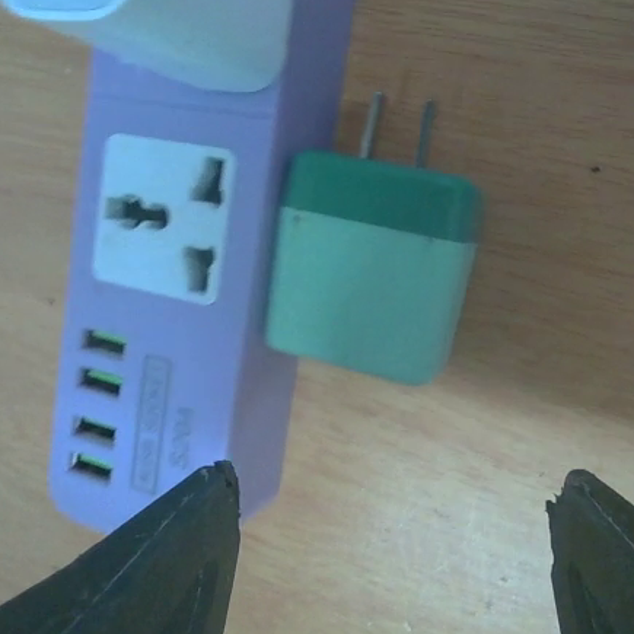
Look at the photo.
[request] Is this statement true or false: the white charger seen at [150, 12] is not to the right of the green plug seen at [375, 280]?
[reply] true
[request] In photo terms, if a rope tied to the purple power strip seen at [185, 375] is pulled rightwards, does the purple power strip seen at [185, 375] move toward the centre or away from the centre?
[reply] toward the centre
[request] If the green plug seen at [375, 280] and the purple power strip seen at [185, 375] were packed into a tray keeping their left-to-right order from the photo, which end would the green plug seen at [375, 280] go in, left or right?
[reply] right
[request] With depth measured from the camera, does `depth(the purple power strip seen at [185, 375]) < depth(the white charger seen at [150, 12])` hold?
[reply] no
